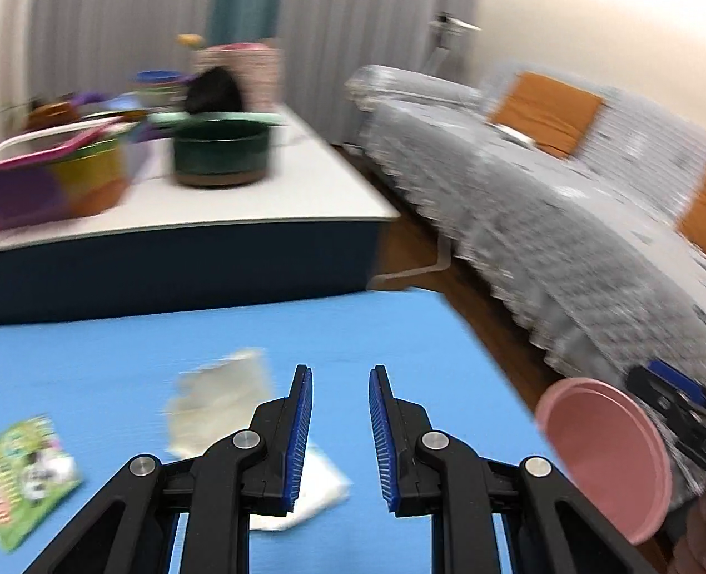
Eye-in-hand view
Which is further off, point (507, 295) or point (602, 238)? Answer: Point (507, 295) is deeper.
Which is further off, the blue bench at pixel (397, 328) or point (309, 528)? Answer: The blue bench at pixel (397, 328) is deeper.
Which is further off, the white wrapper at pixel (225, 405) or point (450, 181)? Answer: Point (450, 181) is deeper.
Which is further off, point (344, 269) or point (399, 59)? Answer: Point (399, 59) is deeper.
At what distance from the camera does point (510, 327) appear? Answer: It's roughly 90.5 cm from the lens.
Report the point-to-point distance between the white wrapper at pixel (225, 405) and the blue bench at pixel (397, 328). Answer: Somewhere around 20.9 cm.
